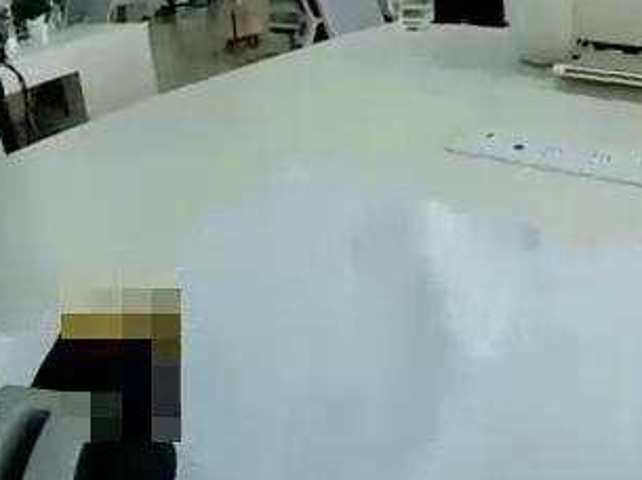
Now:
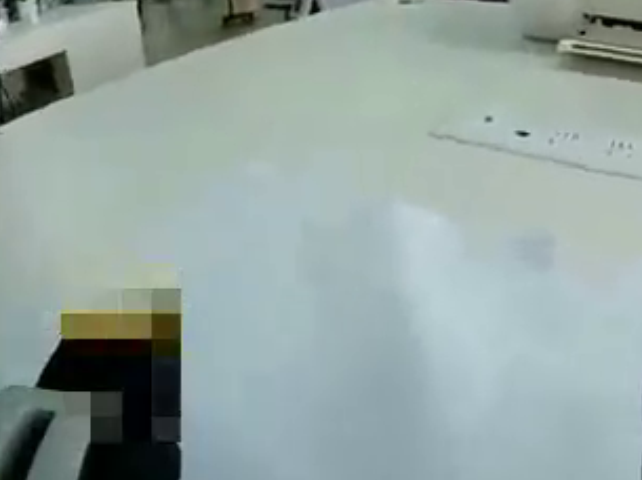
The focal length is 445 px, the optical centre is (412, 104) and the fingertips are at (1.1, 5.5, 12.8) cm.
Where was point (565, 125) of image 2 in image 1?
[559, 139]
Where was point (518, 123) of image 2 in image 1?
[516, 138]
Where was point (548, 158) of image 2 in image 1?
[543, 168]
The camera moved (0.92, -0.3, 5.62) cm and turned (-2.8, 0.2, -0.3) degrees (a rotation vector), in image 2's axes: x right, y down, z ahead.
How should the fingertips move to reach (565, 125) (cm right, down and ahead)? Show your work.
Same point in image 1: (559, 139)
Lens distortion: small
Corrected for the turn = (559, 139) rotated by (2.8, -0.2, 0.3) degrees = (557, 118)
Shift in x = 557 - 565 = -8 px, too small to triangulate
Depth by eye ≈ 33.0 cm
Right of the camera ≈ 11.9 cm
Down from the camera ≈ 1.6 cm
Offset = (right, down, depth) - fingertips = (11.9, 1.6, 33.0) - (1.1, 5.5, 12.8) = (10.8, -3.9, 20.2) cm
Between the fingers? no
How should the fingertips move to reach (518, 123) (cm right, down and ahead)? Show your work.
Same point in image 1: (516, 138)
Lens distortion: small
Corrected for the turn = (516, 138) rotated by (2.8, -0.2, 0.3) degrees = (514, 117)
Shift in y = 117 - 123 = -6 px, too small to triangulate
Depth by eye ≈ 33.7 cm
Right of the camera ≈ 8.3 cm
Down from the camera ≈ 1.4 cm
Offset = (right, down, depth) - fingertips = (8.3, 1.4, 33.7) - (1.1, 5.5, 12.8) = (7.2, -4.1, 20.9) cm
Between the fingers? no
